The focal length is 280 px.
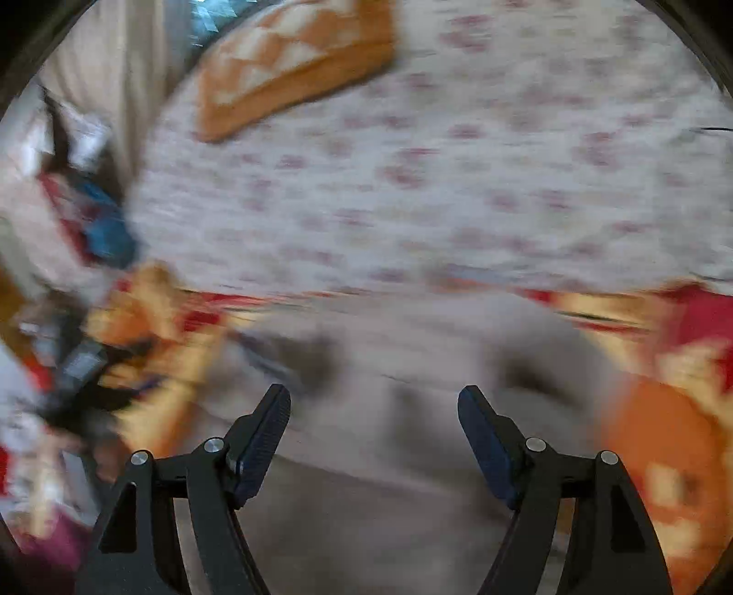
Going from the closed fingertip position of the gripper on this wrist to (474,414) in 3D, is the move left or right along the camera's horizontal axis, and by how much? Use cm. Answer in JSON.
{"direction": "right", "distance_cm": 3.7}

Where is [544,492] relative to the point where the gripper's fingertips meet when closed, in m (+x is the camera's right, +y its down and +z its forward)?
(0.043, 0.009, -0.079)

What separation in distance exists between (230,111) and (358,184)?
0.941ft

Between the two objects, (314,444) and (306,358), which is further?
(306,358)

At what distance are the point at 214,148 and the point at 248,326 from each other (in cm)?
36.2

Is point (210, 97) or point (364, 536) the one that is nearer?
point (364, 536)

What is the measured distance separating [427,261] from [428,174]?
0.363 ft

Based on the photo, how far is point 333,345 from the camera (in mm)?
296

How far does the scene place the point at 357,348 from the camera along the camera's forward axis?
27.6cm

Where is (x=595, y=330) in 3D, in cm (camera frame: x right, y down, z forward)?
(25.1, 2.0, 24.1)

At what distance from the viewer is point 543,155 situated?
9.90 inches

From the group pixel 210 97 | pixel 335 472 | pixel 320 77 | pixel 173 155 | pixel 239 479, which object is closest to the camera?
pixel 239 479

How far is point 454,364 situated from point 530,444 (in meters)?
0.156

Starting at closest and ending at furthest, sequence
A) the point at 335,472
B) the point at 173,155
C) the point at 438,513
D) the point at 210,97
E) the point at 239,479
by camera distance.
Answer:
the point at 239,479 → the point at 438,513 → the point at 335,472 → the point at 210,97 → the point at 173,155

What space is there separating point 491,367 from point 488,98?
1.054ft

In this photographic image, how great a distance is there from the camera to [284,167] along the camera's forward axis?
385 millimetres

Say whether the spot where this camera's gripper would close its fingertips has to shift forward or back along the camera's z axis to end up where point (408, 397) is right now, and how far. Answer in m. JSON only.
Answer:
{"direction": "forward", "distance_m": 0.088}

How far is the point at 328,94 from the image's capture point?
311mm

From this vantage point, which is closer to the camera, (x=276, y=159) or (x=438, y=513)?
(x=438, y=513)

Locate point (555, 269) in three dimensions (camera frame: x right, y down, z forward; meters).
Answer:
(0.220, -0.051, 0.281)

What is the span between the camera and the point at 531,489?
52mm

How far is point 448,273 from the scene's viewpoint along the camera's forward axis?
1.049ft

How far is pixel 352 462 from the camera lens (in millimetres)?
207

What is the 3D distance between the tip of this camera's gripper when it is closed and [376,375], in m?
0.102

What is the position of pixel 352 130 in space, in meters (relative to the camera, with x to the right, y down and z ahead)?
(-0.026, -0.255, 0.334)

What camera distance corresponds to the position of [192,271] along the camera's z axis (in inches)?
21.48

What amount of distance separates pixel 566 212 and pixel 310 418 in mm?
344
